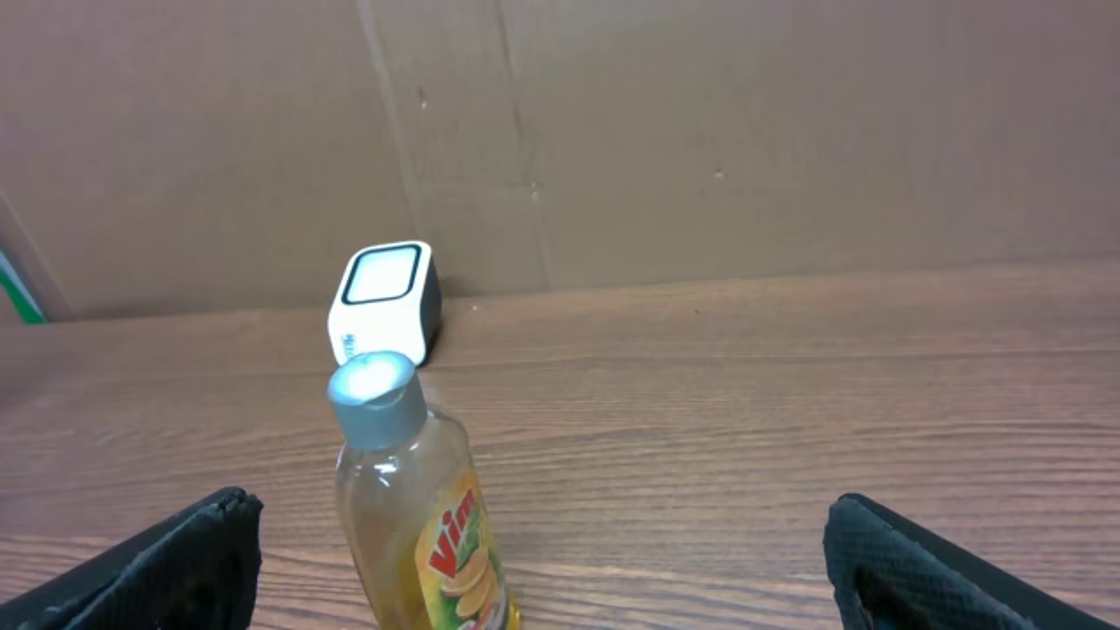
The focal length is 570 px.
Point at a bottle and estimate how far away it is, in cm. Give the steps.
Position in the image: (406, 482)
Endpoints: (342, 520), (476, 480)
Size in the image = sqrt((476 - 342)^2 + (520 - 480)^2) = 140 px
True size: about 5.1 cm
Distance = focal length * true size / size in the image = 570 * 5.1 / 140 = 20.8 cm
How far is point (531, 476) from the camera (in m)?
0.381
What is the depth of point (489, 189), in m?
0.625
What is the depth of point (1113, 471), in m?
0.312
